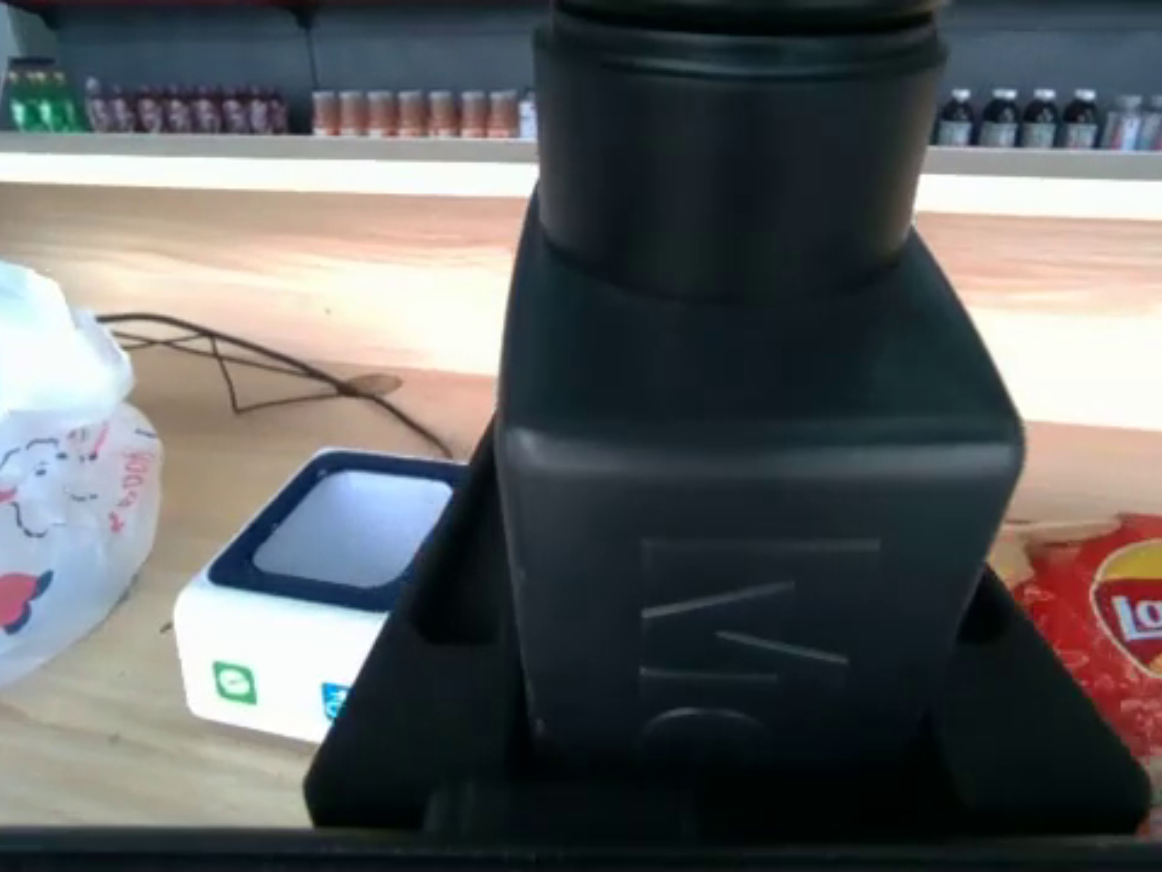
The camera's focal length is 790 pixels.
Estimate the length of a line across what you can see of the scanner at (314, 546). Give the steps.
True span ~ 12.2 cm
Endpoints: (222, 723), (365, 451)
Span in pixels = sqrt((365 - 222)**2 + (723 - 451)**2) = 307 px
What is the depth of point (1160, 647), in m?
0.242
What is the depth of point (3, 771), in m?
0.289
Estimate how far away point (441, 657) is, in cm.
7.5
